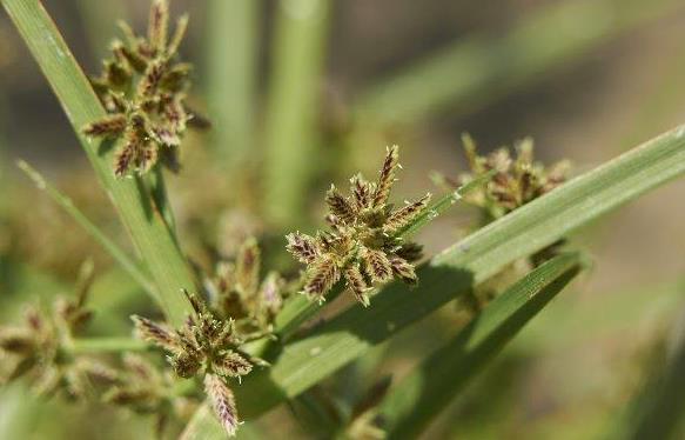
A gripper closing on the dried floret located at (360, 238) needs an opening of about 13 millimetres.
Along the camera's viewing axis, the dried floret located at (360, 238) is 115 millimetres out.
